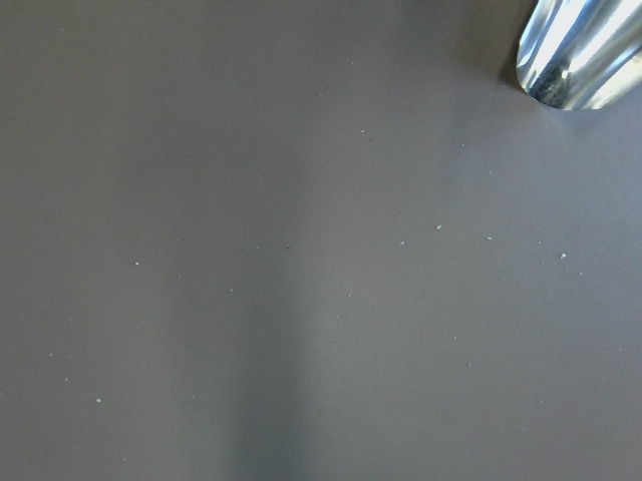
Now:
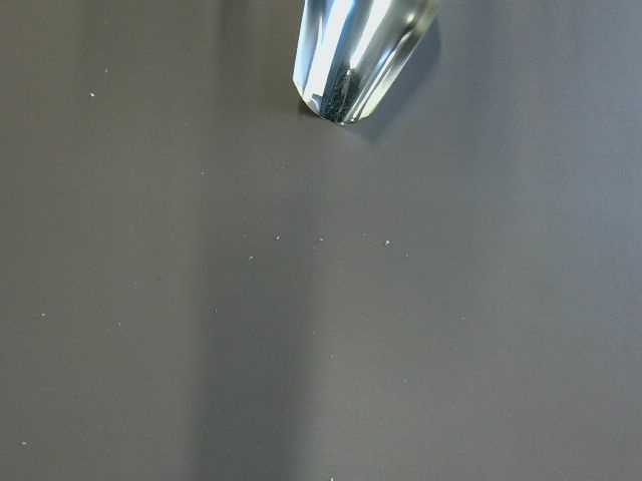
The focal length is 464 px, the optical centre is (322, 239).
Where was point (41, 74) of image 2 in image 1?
out of view
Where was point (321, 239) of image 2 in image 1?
[489, 238]
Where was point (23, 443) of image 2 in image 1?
[100, 397]
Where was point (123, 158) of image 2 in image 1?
[266, 91]
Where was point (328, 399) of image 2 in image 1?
[455, 406]
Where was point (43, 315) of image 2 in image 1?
[140, 262]
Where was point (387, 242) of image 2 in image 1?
[563, 255]
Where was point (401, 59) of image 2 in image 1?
out of view
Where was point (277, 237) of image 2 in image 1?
[438, 226]
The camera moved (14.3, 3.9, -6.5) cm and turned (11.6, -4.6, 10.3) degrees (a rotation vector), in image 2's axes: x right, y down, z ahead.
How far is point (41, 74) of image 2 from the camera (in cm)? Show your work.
Match in image 1: out of view, so can't triangulate
Estimated depth ≈ 40.1 cm
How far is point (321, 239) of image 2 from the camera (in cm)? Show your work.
Match in image 1: (489, 238)
Lens distortion: small
Corrected for the turn = (489, 238) rotated by (-11.6, 4.6, -10.3) degrees = (541, 299)
Disparity in x = 541 - 321 = 220 px
Pixels from centre = 541 - 322 = 219 px
Depth = (focal length × move right - pixels from centre × move ahead) / disparity = (464 × 14.3 - 219 × (-6.5)) / 220 = (6635.2 - (-1423.5)) / 220 = 8058.7 / 220 = 36.6 cm
